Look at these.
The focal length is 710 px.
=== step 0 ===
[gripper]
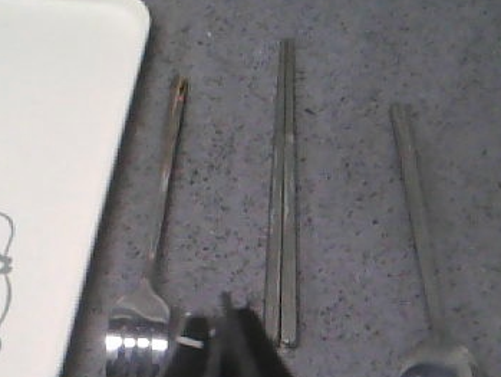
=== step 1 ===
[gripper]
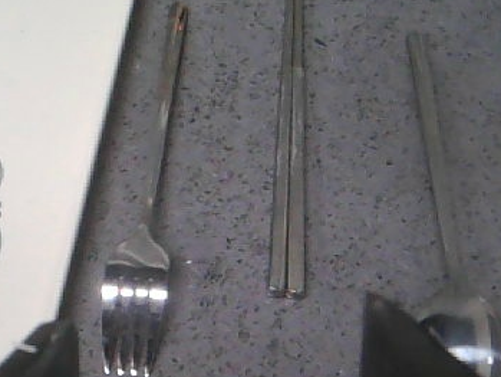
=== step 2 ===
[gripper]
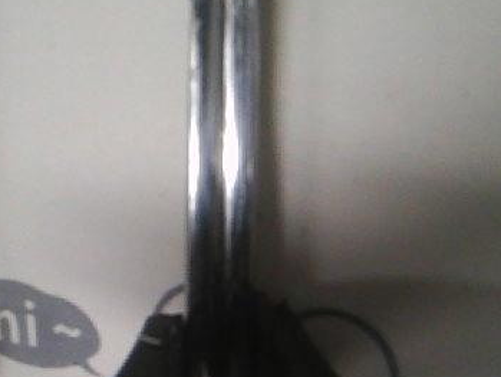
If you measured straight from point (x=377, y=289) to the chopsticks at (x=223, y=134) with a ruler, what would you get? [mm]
About 37 mm

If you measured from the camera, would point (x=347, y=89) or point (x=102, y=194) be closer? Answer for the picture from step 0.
Point (x=102, y=194)

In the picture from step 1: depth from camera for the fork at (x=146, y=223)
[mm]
About 286 mm

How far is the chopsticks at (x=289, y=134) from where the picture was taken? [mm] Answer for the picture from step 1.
About 312 mm

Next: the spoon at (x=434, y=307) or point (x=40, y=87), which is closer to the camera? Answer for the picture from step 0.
The spoon at (x=434, y=307)

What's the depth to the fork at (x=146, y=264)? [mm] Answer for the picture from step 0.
About 309 mm

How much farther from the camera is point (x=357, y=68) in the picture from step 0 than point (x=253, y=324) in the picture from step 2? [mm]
270 mm

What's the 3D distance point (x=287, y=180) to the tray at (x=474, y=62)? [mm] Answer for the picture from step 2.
About 35 mm

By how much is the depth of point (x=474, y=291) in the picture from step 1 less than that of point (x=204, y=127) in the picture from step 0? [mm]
80 mm

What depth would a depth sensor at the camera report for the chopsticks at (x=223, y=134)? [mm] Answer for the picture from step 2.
About 120 mm

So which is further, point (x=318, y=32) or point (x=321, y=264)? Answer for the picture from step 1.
Point (x=318, y=32)

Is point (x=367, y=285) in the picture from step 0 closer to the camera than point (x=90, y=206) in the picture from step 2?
No

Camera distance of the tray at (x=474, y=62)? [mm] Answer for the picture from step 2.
About 107 mm

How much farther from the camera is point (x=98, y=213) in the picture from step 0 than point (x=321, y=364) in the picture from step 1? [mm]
54 mm

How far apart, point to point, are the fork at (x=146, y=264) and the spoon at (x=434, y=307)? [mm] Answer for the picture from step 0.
About 123 mm

